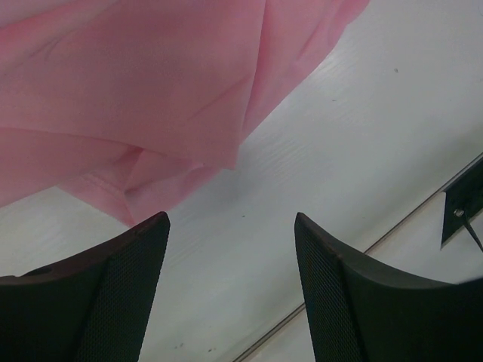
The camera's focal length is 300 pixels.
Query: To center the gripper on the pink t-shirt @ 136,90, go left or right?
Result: Left.
